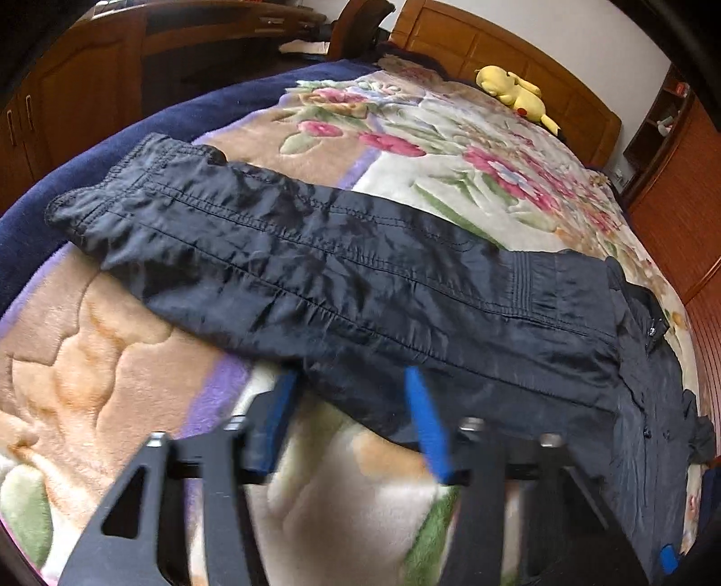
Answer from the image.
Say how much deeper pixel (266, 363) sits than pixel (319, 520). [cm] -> About 2.9 cm.
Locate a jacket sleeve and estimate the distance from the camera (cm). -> (315, 270), 12.0 cm
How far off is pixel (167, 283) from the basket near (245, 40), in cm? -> I'd need a view that shows the basket, and this one doesn't.
